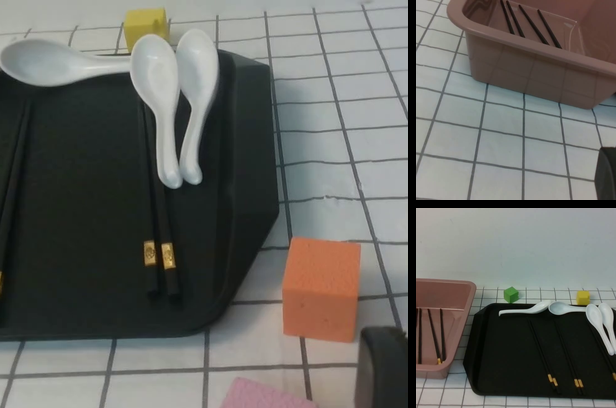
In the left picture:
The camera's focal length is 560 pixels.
- From the image, estimate how long the orange cube @ (321, 288) really is.
a. 49 mm
b. 34 mm
c. 71 mm
d. 24 mm
- a
- What's the minimum gripper opening that fits around the orange cube @ (321, 288)?
a. 9 mm
b. 18 mm
c. 34 mm
d. 66 mm
- c
